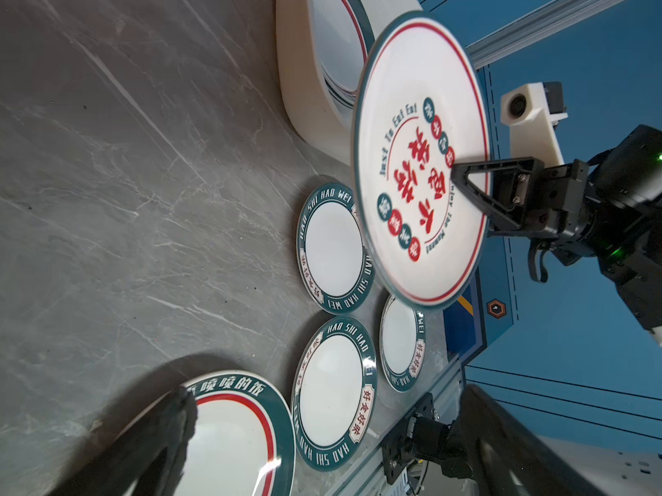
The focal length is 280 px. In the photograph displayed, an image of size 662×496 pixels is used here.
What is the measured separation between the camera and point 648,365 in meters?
0.56

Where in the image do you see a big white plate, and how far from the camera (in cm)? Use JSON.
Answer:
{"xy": [408, 172], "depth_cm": 20.7}

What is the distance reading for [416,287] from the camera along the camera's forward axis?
20.4 cm

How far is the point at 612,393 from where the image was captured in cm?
59.7

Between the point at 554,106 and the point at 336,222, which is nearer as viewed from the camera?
the point at 554,106

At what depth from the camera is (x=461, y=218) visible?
0.26 meters

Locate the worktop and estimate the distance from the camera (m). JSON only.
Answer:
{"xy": [111, 215], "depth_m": 0.221}

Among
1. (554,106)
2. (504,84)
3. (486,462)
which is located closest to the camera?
(486,462)

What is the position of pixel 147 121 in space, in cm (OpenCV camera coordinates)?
(-16.5, -10.7, 24.4)

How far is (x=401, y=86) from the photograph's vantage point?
0.19 metres

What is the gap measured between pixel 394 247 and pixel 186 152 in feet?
0.72

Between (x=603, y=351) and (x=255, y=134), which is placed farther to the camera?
(x=603, y=351)

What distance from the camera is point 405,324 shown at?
1.827 ft

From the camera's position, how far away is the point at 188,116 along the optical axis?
0.893 ft

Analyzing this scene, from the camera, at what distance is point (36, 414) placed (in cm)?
18.3

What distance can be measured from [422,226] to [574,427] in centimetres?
74.1

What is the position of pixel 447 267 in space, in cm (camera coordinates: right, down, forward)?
(10.0, 1.5, 24.0)

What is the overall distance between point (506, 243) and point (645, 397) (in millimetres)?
369

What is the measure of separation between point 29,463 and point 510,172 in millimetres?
426
